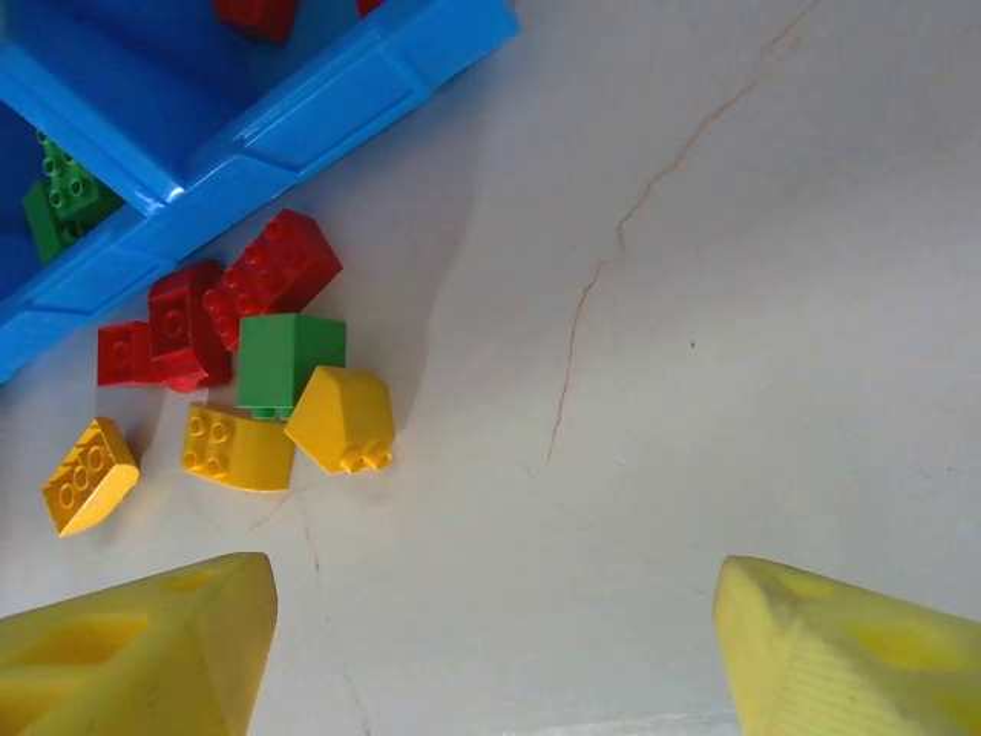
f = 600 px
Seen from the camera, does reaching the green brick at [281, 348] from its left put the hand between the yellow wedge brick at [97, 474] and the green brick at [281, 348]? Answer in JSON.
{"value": "yes"}

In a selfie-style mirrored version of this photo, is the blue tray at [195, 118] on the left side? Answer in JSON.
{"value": "no"}

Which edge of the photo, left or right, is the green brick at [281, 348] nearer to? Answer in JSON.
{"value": "left"}

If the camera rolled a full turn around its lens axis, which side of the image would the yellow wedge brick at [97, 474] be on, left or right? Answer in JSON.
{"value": "left"}

